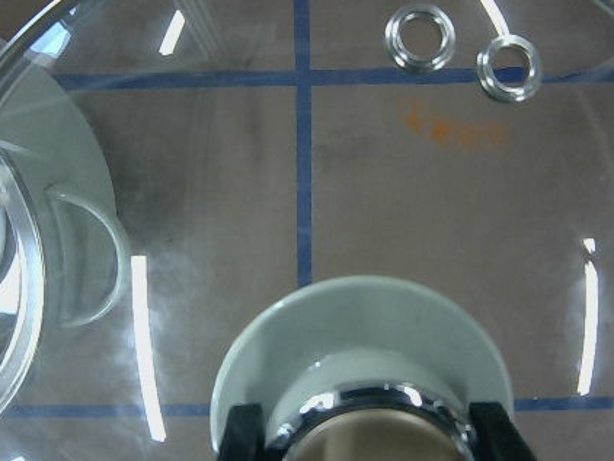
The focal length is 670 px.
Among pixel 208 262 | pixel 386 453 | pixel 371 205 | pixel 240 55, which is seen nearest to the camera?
pixel 386 453

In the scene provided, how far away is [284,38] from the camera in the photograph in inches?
16.26

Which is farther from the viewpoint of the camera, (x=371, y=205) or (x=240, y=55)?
(x=371, y=205)

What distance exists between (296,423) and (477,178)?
332 millimetres

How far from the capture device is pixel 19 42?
0.189 metres

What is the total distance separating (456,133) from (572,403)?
213 mm

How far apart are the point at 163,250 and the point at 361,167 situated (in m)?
0.142

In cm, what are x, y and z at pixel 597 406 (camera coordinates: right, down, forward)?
(20.7, 12.5, 48.3)

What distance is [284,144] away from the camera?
1.436 feet

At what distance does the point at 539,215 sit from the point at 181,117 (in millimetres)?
241

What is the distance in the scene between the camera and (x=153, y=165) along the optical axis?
0.379 meters

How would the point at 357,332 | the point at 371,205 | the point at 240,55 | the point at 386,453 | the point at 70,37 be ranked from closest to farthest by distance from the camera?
the point at 386,453 < the point at 357,332 < the point at 70,37 < the point at 240,55 < the point at 371,205

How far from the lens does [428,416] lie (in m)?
0.135

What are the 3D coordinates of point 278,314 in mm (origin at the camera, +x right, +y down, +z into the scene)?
(-7, 20, 164)

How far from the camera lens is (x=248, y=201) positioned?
1.427 feet

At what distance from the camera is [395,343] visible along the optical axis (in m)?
0.161

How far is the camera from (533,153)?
17.14 inches

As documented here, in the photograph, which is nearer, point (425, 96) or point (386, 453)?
point (386, 453)

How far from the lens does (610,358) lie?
18.66 inches

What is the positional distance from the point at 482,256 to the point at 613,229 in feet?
0.292

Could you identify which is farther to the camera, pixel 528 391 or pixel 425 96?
pixel 528 391

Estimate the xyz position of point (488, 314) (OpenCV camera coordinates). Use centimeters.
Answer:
(12.4, 5.8, 46.2)

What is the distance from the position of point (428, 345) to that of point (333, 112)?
0.290 meters
